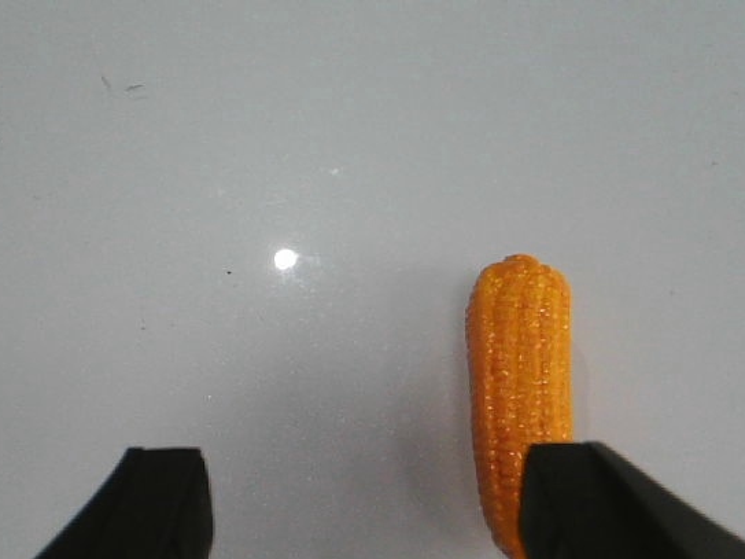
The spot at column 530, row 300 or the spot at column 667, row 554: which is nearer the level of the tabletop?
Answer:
The spot at column 530, row 300.
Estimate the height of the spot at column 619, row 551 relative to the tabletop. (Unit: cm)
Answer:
22.1 centimetres.
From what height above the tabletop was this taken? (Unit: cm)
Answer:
31.6 centimetres.
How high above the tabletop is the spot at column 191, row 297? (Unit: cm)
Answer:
0.0 centimetres.
